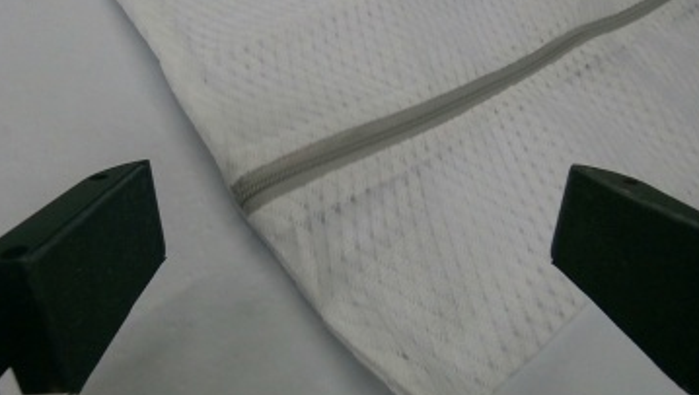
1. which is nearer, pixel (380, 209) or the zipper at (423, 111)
pixel (380, 209)
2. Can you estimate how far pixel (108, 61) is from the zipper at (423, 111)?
5.0 inches
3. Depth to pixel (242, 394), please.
4.4 inches
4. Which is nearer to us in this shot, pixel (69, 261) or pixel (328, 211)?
pixel (69, 261)
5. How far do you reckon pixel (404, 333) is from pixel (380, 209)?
1.7 inches
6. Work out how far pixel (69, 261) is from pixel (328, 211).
3.4 inches
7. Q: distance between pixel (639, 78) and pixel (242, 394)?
9.6 inches
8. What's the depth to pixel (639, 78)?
8.9 inches
